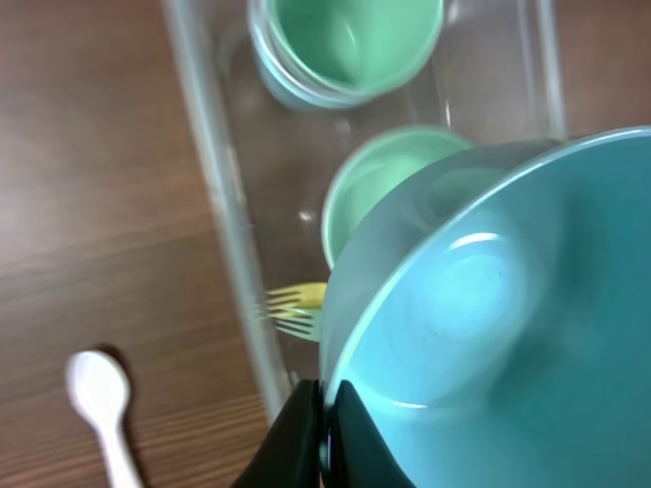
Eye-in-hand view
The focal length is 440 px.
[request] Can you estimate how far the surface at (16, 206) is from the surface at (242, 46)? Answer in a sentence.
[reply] The distance is about 17.7 centimeters.
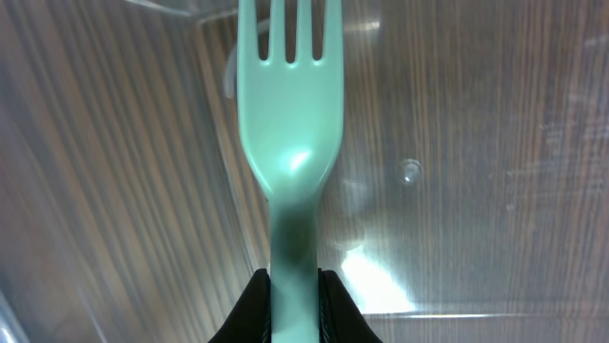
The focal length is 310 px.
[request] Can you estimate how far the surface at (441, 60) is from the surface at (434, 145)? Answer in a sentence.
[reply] The distance is about 3.5 centimeters.
